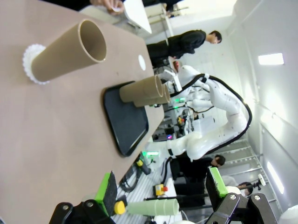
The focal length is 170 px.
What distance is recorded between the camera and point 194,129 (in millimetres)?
2820

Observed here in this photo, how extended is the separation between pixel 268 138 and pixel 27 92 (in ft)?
15.14

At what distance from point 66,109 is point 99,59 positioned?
17.3 centimetres

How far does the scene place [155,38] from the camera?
3.75 metres

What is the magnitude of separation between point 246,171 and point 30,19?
5.23 metres

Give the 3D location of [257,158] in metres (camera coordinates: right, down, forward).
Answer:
(3.268, 1.319, 4.273)

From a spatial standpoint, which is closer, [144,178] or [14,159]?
[14,159]

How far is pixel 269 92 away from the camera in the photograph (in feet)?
10.13

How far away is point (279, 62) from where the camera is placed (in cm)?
233.0

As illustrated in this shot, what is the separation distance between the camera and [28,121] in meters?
0.28

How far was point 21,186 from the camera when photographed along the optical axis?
0.748 feet

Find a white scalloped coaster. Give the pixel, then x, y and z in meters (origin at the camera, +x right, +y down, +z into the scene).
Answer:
(28, 59), at (-0.263, -0.121, 0.288)

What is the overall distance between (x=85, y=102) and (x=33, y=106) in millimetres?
183

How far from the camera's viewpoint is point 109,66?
628mm

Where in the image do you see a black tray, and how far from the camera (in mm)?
(128, 126), 686 mm

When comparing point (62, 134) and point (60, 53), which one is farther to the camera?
point (62, 134)

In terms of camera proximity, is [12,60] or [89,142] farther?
[89,142]

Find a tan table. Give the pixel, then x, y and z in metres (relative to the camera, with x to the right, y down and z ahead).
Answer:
(60, 131), at (-0.206, 0.038, 0.357)

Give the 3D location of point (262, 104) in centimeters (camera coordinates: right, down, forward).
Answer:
(281.1, -24.4, 354.7)

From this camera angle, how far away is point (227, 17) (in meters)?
3.51
